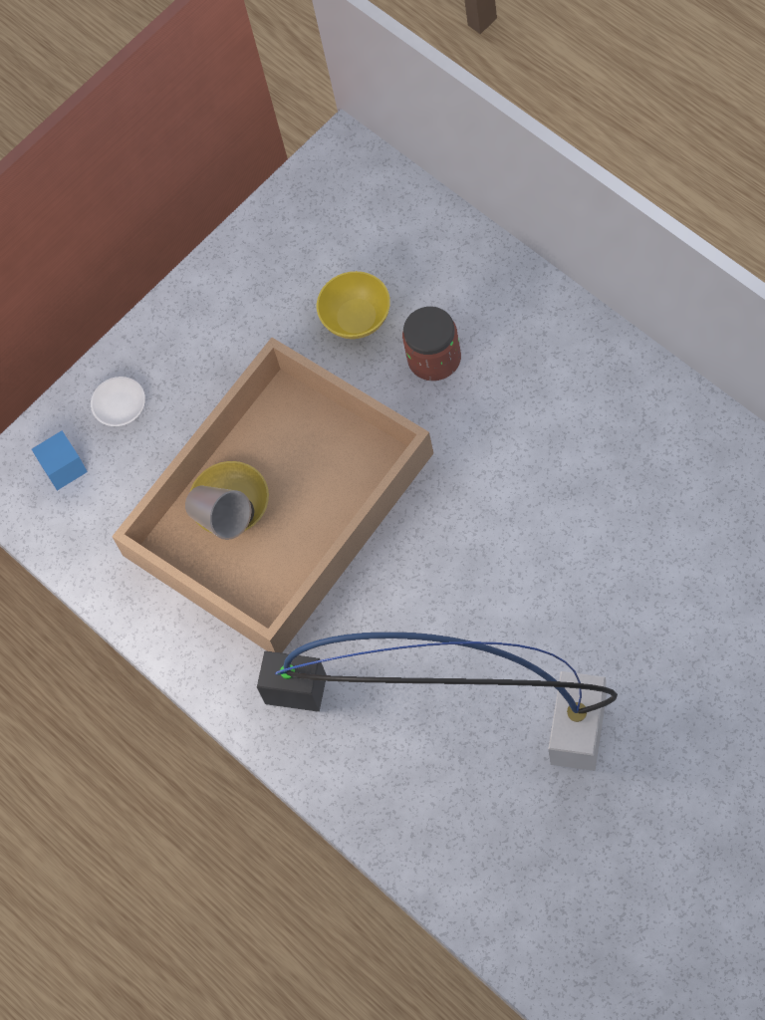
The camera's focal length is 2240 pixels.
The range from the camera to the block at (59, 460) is 343 centimeters.
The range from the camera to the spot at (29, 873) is 392 centimeters.
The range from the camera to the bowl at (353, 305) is 354 centimeters.
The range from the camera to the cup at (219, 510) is 337 centimeters.
